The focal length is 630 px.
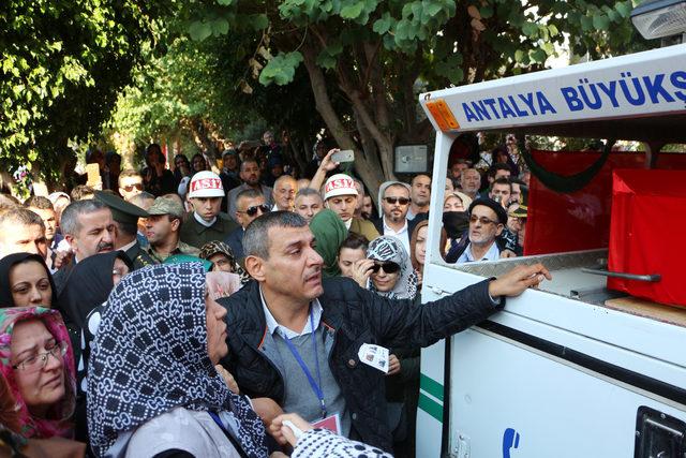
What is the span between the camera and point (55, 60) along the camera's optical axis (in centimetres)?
785

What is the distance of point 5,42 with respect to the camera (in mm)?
7266

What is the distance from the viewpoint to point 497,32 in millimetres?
7449

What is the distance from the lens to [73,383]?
7.91 feet

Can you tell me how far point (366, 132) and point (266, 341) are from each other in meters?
6.44

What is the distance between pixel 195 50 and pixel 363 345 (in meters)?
14.3

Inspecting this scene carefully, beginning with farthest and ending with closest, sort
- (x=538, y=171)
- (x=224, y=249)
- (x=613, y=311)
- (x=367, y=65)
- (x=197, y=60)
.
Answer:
1. (x=197, y=60)
2. (x=367, y=65)
3. (x=224, y=249)
4. (x=538, y=171)
5. (x=613, y=311)

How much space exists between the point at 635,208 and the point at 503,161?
8570 millimetres

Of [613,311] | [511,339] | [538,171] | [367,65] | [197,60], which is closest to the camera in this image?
[613,311]

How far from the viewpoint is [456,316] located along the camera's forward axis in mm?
2709

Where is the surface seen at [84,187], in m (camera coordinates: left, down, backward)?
(2.97, -0.48, -7.24)

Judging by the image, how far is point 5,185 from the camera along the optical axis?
29.7 ft

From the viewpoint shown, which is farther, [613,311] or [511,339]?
[511,339]

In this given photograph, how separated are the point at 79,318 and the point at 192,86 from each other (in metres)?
18.6

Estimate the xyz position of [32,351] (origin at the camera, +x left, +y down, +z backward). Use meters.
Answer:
(1.10, 0.43, -2.24)

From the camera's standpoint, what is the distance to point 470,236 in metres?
4.60

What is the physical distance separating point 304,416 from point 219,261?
214 centimetres

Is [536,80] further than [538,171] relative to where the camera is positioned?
No

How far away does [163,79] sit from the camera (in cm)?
2267

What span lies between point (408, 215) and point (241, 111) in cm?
1028

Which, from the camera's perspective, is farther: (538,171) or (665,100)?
(538,171)

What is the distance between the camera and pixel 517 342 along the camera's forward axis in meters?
2.50

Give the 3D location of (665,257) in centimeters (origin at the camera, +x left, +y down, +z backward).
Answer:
(-115, 10, -225)
